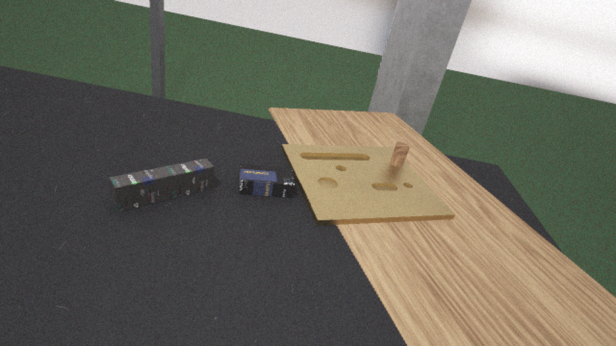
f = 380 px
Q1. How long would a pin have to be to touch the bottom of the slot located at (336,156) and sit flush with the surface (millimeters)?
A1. 6

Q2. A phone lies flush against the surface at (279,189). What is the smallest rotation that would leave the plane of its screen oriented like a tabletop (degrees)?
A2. 90

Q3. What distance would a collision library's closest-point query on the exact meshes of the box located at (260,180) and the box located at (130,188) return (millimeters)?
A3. 31

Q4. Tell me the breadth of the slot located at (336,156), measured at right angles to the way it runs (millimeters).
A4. 21

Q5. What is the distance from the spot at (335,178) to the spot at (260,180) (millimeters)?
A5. 110

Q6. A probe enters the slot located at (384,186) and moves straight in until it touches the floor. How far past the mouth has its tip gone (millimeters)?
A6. 5

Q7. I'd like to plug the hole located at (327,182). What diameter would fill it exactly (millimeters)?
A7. 27

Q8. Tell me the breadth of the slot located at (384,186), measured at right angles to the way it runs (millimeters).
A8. 19

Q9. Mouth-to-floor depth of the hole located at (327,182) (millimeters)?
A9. 4

